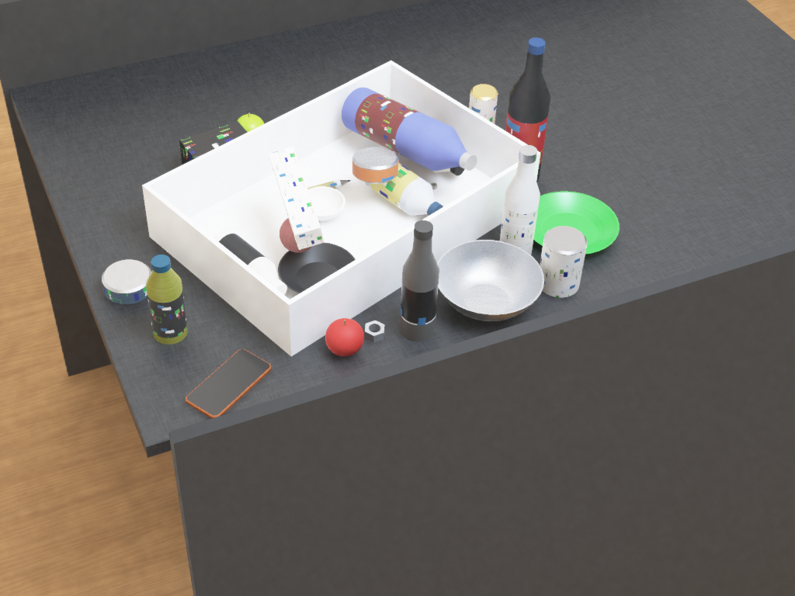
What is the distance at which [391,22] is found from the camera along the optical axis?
278.9cm

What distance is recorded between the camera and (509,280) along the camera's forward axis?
217.1 cm

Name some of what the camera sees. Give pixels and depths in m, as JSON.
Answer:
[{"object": "can", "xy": [126, 282], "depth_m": 2.104}]

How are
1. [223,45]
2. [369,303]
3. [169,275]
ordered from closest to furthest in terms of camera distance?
[169,275] < [369,303] < [223,45]

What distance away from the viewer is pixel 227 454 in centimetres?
152.3

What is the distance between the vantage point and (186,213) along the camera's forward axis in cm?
226.5

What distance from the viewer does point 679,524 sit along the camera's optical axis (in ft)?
7.16

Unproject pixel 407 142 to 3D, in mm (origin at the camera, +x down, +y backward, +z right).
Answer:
(-287, -2270, 19)

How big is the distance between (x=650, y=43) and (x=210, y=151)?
1093 mm

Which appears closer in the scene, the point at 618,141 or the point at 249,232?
the point at 249,232

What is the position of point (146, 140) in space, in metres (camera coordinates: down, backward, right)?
(-0.312, -2.446, -0.499)

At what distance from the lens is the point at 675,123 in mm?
2545

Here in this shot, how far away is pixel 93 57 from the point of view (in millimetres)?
2591

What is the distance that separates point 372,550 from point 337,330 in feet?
1.25

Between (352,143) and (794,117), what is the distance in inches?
36.59

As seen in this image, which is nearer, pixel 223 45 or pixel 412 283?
pixel 412 283

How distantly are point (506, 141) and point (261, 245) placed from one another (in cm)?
49.8

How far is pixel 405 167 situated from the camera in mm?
2407
